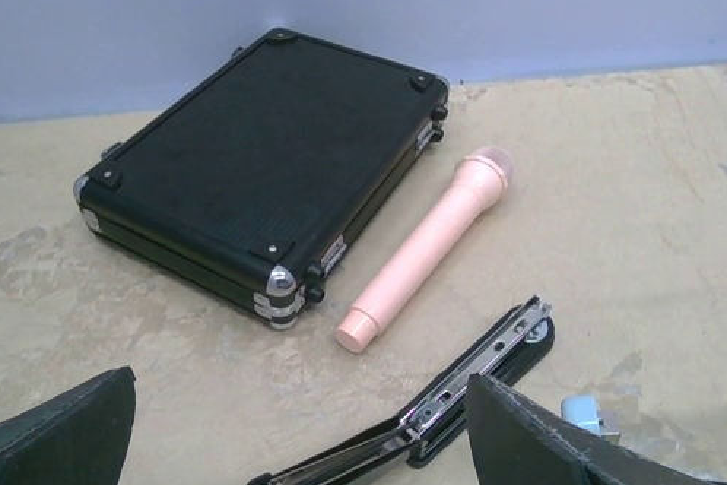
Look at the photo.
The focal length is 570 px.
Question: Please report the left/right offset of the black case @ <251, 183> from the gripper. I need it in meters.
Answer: It comes to 0.051m to the left.

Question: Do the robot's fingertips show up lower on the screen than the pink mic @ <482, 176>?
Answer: Yes.

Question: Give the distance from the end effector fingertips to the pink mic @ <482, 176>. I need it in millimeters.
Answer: Estimated at 380mm.

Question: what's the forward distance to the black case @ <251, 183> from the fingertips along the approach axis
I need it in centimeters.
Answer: 28.1cm.

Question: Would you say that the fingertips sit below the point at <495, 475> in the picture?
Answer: No.

